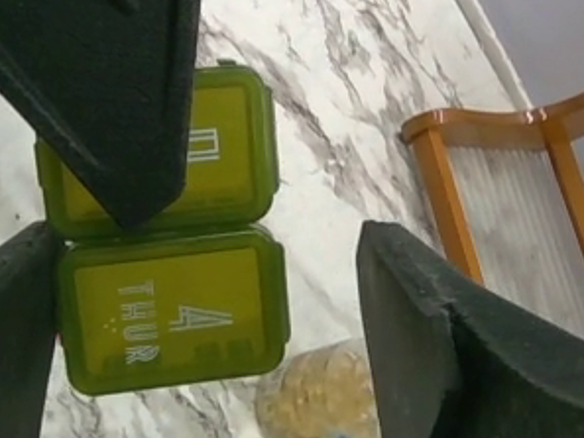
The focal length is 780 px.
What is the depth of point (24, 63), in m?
0.121
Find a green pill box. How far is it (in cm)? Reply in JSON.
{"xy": [162, 311], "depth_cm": 13.7}
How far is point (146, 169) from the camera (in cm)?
12.8
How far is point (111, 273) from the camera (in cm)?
13.4
